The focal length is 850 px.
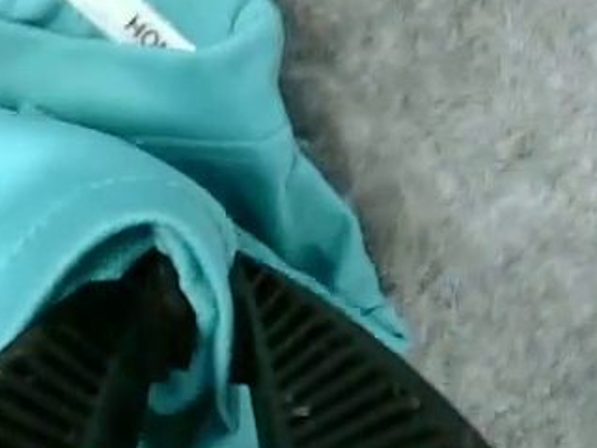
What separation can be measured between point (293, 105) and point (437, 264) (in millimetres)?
49

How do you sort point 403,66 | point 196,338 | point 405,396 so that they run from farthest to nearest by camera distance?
1. point 403,66
2. point 196,338
3. point 405,396

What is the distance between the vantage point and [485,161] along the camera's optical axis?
0.650ft

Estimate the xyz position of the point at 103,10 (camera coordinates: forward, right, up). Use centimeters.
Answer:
(15.7, -3.7, 4.1)

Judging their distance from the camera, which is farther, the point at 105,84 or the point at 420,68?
the point at 420,68

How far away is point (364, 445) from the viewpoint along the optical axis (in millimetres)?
92

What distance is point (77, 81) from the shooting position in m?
0.154

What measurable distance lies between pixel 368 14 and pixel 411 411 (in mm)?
116

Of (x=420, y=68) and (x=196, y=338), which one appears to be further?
(x=420, y=68)

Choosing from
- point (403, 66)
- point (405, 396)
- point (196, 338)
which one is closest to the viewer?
point (405, 396)

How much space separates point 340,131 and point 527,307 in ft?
0.194

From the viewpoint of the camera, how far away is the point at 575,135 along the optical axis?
20.2 centimetres

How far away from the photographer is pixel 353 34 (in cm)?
19.0

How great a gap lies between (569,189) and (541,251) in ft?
0.051

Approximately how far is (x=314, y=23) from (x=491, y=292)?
73 mm

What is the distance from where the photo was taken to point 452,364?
0.200m

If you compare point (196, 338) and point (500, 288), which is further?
point (500, 288)

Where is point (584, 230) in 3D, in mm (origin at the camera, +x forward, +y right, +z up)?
(204, 66, -1)

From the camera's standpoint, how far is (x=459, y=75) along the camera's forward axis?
0.640ft

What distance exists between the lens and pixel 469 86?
0.642ft

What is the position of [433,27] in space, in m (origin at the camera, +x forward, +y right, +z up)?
(0.193, 0.031, 0.045)

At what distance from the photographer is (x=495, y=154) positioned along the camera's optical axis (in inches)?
7.81

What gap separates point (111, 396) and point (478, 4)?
5.28 inches
